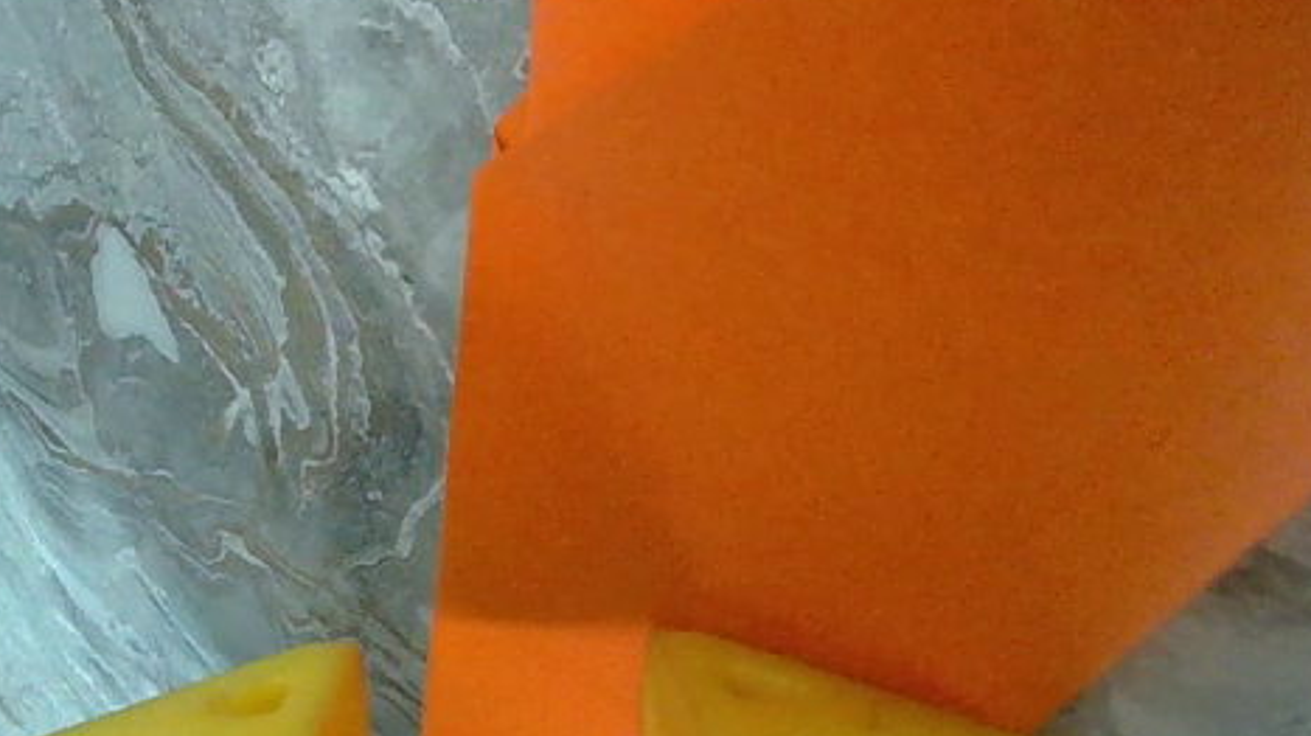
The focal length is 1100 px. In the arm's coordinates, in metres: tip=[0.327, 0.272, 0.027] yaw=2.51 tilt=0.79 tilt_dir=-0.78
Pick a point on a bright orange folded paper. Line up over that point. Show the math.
Bright orange folded paper: at (860, 161)
Going straight down, the gripper lands at: (552, 659)
Gap right in the image ~ 0.025 m
Gap up in the image ~ 0.048 m
Image right, in the arm's axes = (cos(yaw), sin(yaw)) = (cos(2.51), sin(2.51)) = (-0.807, 0.590)
Image up, in the arm's axes = (-sin(yaw), cos(yaw)) = (-0.590, -0.807)
Move = gap right * image right + gap up * image up = 0.025 * (-0.807, 0.590) + 0.048 * (-0.590, -0.807) = (-0.048, -0.024) m
New position = tip + move = (0.327, 0.272) + (-0.048, -0.024) = (0.279, 0.248) m
Length of the move = sqrt((-0.048)**2 + (-0.024)**2) = 0.054 m
Lined up before moving (within 0.02 m)? 0.054 >= 0.02, so no
